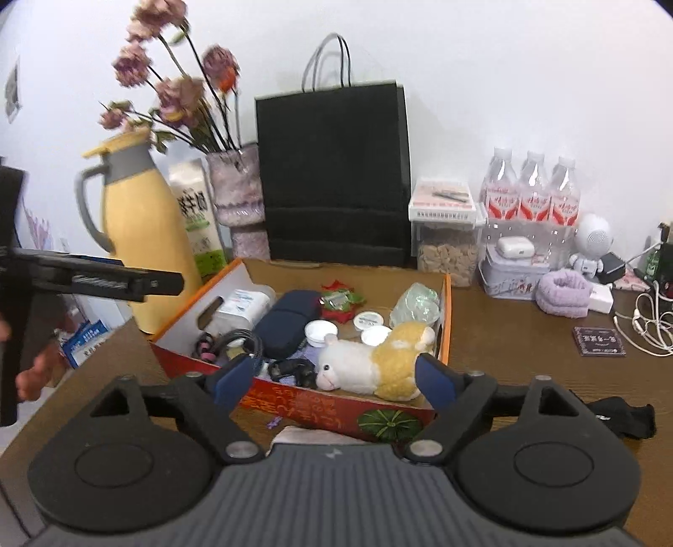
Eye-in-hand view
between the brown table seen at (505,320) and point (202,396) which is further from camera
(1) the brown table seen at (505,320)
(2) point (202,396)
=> 1
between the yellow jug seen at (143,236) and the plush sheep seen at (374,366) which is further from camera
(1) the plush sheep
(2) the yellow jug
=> 2
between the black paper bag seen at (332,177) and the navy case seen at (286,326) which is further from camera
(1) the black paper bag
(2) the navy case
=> 1
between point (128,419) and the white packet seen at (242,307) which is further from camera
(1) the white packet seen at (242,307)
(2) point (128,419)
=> 1
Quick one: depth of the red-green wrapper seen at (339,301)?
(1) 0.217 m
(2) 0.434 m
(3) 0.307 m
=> 2
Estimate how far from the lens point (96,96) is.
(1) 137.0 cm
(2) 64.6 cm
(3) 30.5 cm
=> 2
